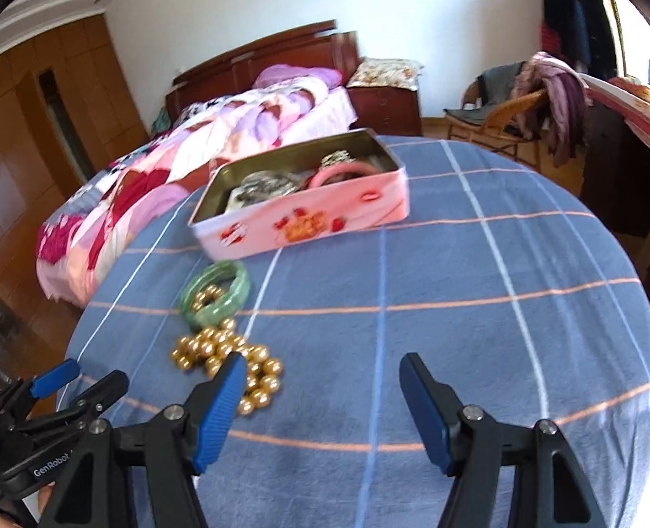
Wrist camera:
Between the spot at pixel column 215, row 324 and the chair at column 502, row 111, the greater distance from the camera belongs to the chair at column 502, row 111.
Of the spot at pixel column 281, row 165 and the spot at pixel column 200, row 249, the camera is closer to the spot at pixel column 200, row 249.
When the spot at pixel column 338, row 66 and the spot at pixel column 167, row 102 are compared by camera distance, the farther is the spot at pixel column 167, row 102.
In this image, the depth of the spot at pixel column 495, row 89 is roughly 1007 mm.
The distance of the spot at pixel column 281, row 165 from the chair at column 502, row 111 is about 925 mm.
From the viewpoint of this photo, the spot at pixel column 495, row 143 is 1105 mm away.
